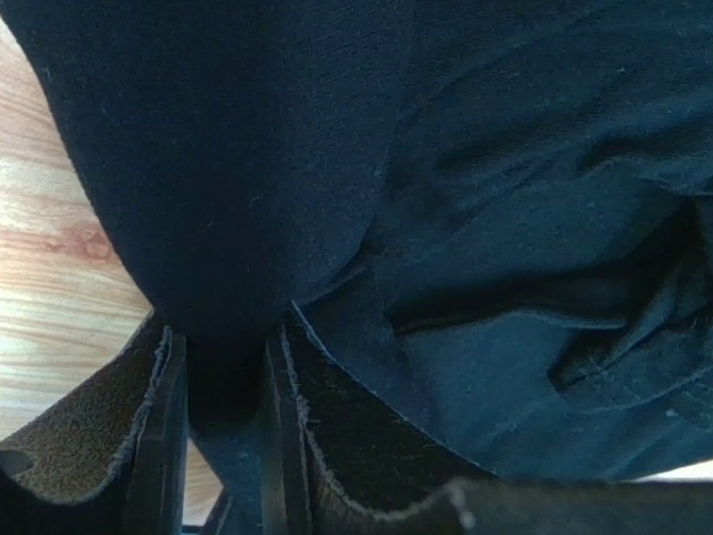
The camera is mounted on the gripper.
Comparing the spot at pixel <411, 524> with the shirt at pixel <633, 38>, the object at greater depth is the shirt at pixel <633, 38>.
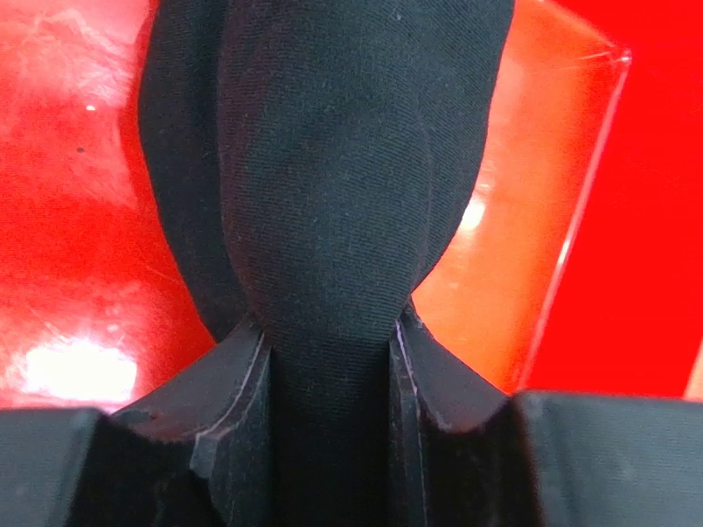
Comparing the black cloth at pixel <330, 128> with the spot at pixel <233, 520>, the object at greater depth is the black cloth at pixel <330, 128>.
